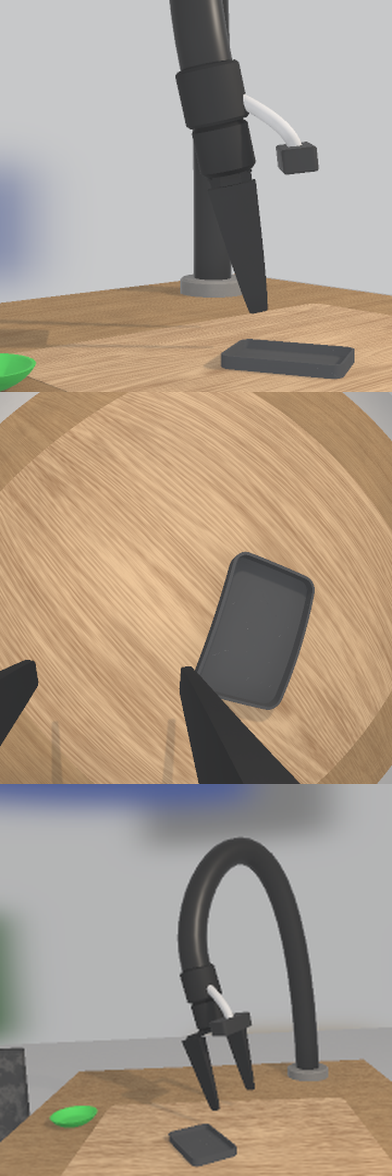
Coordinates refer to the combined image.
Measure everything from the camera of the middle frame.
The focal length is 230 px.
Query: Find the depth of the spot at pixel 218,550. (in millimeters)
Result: 176 millimeters
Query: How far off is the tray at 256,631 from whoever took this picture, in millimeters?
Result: 169 millimeters
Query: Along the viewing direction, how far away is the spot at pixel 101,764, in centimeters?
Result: 14.2 centimeters
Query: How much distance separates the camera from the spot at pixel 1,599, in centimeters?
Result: 14.7 centimeters
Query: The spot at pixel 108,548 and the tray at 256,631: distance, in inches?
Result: 5.1 inches
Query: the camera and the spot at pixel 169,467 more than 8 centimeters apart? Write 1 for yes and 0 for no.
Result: 1
